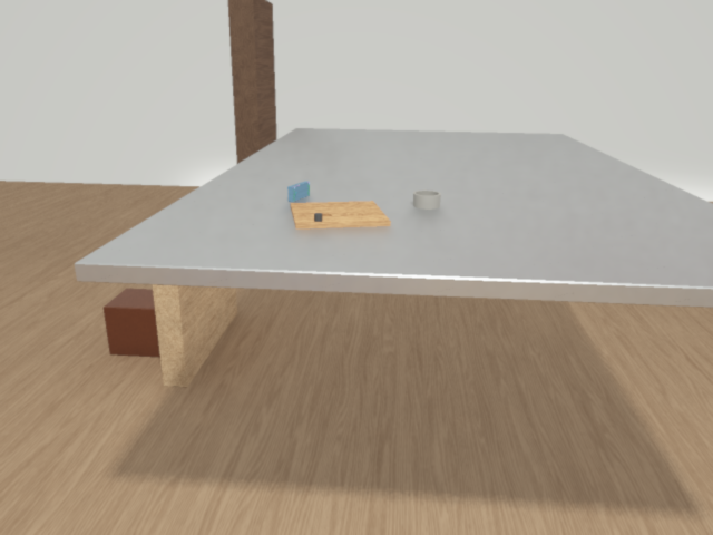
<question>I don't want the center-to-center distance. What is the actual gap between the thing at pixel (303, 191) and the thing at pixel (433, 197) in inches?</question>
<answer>9</answer>
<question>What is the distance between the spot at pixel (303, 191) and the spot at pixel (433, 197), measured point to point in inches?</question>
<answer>11</answer>
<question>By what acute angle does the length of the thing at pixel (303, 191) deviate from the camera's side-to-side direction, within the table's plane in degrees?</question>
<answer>63</answer>
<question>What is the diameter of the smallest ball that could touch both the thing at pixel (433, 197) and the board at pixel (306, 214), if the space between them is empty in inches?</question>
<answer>3</answer>
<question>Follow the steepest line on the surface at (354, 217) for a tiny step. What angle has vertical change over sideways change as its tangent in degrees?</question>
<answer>2</answer>
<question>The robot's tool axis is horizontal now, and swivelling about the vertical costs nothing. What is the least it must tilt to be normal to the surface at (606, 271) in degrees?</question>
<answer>90</answer>
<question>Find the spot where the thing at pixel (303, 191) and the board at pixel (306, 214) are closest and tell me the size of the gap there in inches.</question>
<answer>2</answer>
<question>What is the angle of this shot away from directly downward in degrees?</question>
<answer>70</answer>
